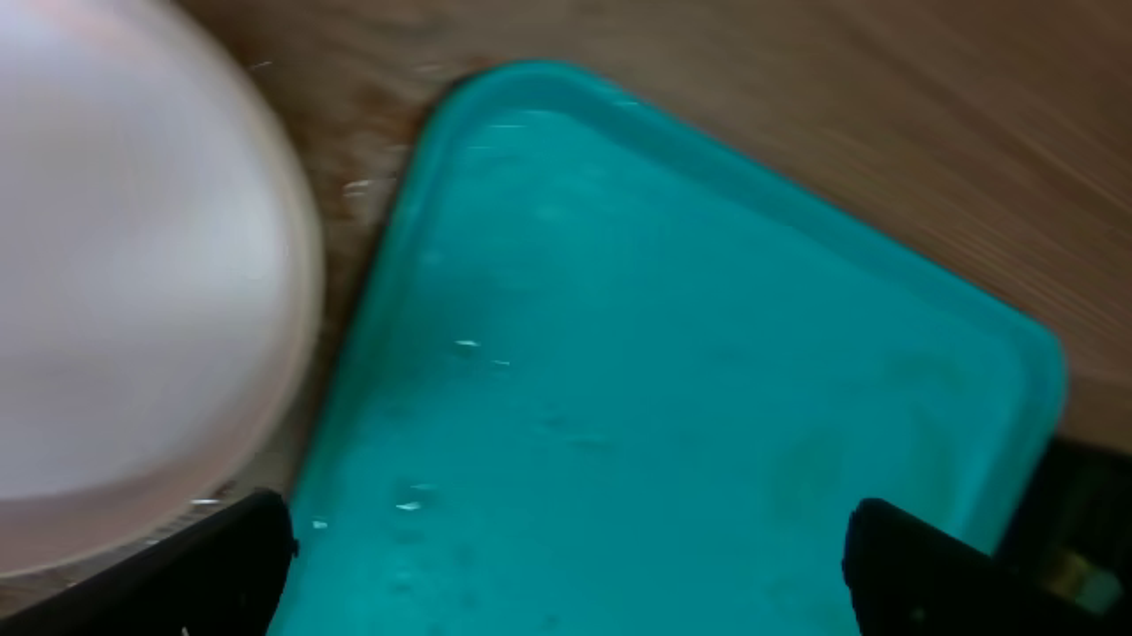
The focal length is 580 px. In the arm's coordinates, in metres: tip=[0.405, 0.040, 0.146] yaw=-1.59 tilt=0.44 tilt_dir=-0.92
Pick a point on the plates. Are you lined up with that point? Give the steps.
Plates: at (566, 573)
Where the gripper would land: (437, 336)
Gap right in the image: about 0.057 m
Gap up in the image: about -0.121 m
Image right, in the arm's axes = (cos(yaw), sin(yaw)) = (cos(-1.59), sin(-1.59)) = (-0.019, -1.000)
Image up, in the arm's axes = (-sin(yaw), cos(yaw)) = (1.000, -0.019)
Move = gap right * image right + gap up * image up = 0.057 * (-0.019, -1.000) + (-0.121) * (1.000, -0.019) = (-0.122, -0.055) m
Goal = tip + move = (0.405, 0.040) + (-0.122, -0.055) = (0.283, -0.015) m
Distance to move = sqrt((-0.122)^2 + (-0.055)^2) = 0.134 m
Lined up (within 0.02 m)? 0.134 >= 0.02, so no
